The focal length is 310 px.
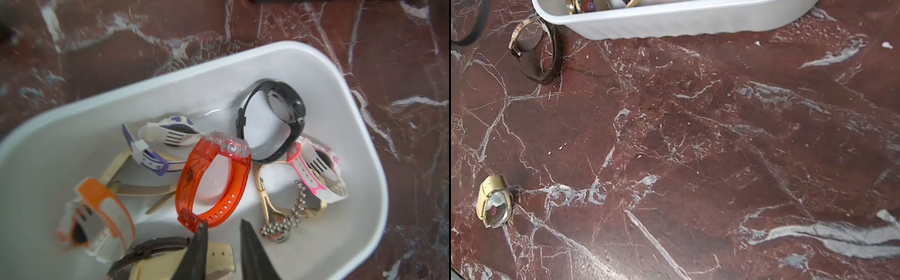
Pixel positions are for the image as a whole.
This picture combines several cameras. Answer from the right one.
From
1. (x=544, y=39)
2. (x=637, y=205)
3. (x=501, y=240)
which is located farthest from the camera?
(x=544, y=39)

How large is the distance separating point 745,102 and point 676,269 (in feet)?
0.430

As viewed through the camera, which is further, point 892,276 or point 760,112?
point 760,112

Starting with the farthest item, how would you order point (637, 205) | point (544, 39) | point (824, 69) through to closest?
point (544, 39)
point (637, 205)
point (824, 69)

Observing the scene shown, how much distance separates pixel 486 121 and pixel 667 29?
0.838ft

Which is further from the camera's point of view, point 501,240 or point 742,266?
point 501,240

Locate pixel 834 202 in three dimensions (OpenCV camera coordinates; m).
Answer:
(0.096, 0.036, 0.235)

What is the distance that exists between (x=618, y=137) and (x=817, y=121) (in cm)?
15.2

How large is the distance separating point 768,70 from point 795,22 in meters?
0.037

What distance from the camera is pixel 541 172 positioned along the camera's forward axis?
306 mm

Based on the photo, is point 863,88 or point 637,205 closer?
point 863,88

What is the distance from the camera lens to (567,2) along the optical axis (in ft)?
0.914

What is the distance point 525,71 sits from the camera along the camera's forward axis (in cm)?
32.7

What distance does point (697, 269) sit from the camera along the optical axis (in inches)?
9.86

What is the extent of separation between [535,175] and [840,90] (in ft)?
0.889

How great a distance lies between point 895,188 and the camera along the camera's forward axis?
0.228m

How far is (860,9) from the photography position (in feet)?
0.816

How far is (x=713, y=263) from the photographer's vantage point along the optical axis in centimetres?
24.8

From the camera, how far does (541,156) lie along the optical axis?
1.017ft

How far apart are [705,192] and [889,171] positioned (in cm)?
10.9

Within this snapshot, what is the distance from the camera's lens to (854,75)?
243 mm

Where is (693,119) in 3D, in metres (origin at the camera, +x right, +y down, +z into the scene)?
(0.012, -0.016, 0.269)

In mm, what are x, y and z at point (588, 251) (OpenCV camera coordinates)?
(-79, 94, 277)
